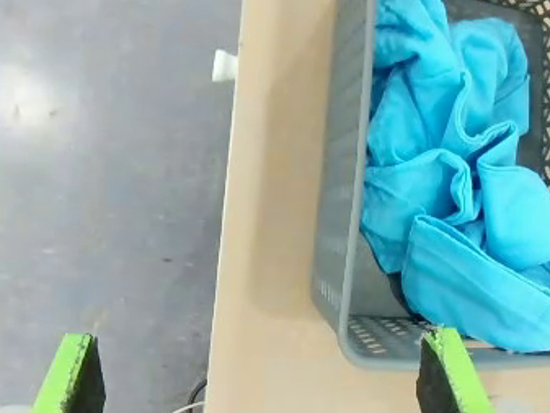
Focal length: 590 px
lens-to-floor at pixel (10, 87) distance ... 1.24 m
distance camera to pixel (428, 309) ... 0.44 m
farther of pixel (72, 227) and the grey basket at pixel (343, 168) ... Pixel (72, 227)
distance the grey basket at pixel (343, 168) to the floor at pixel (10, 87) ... 1.10 m
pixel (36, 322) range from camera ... 1.26 m
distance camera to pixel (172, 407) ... 1.30 m
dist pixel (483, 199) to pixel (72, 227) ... 1.05 m
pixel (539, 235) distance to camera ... 0.39 m
